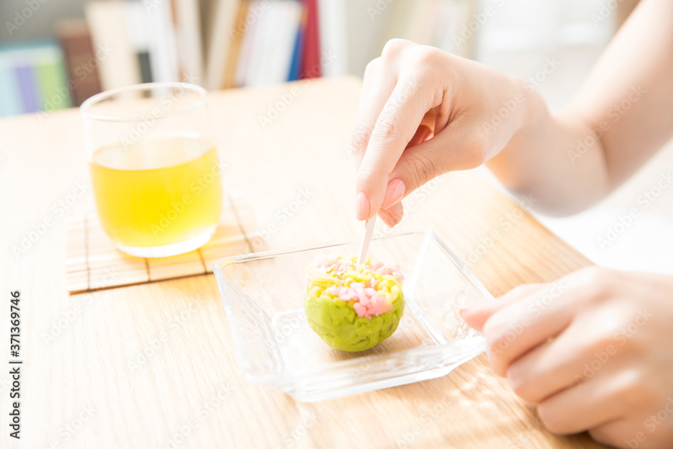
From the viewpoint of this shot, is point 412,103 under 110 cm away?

yes

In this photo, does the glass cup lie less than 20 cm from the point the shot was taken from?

no

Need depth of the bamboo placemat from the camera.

The bamboo placemat has a depth from the camera of 49.9 cm.

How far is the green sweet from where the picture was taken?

Relative to the camera, the green sweet sits at a depth of 41.9 cm.

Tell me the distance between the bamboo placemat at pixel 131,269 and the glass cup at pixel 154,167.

From the bamboo placemat at pixel 131,269 to the glass cup at pixel 154,167 it is 6.0 cm.

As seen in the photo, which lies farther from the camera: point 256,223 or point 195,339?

Comparing how far point 256,223 and point 195,339 are from the camera, the farther is point 256,223.

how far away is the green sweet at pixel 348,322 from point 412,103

Straight-line distance, point 412,103 to the green sweet at pixel 348,322: 11.9 cm.

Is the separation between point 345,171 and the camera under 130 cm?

yes

